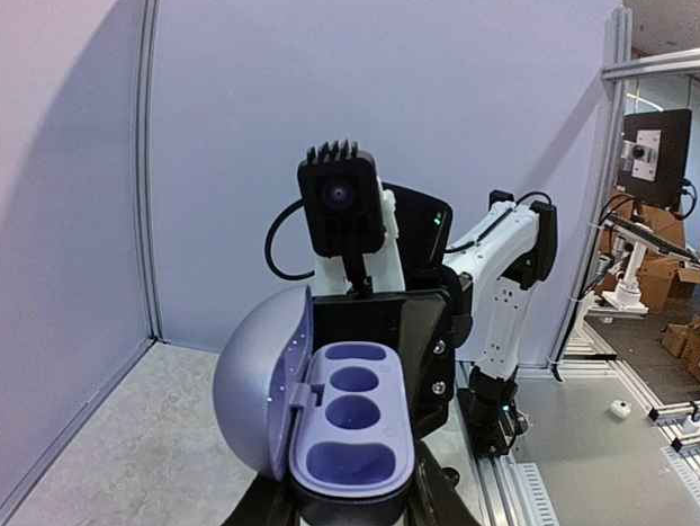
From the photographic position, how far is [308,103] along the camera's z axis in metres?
0.713

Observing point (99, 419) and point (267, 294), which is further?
point (267, 294)

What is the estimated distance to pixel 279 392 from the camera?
0.256 ft

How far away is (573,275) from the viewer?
2.613ft

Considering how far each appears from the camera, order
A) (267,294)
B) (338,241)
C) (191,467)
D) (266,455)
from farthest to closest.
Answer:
1. (267,294)
2. (191,467)
3. (338,241)
4. (266,455)

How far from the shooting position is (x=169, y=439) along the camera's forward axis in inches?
22.49

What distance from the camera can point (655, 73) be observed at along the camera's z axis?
483 millimetres

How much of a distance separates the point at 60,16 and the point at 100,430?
28.30 inches

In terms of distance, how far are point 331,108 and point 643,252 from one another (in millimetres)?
1253

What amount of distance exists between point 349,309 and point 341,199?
2.10 inches

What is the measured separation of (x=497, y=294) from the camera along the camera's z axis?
1.795 feet

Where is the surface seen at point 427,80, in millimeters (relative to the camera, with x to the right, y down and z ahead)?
(151, -357, 683)

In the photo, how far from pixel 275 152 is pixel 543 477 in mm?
805

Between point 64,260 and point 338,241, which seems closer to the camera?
point 338,241

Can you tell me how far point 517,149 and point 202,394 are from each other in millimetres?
809

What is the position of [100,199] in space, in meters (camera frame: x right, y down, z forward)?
(-0.494, -0.124, 0.643)

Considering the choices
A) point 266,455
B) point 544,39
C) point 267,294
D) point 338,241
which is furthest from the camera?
point 267,294

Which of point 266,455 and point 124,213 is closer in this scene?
point 266,455

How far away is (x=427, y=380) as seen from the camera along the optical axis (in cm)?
18.0

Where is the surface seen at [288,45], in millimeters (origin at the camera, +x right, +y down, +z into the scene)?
(-122, -433, 675)

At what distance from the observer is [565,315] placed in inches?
32.59

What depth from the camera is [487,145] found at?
718 mm

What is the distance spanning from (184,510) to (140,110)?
780 millimetres
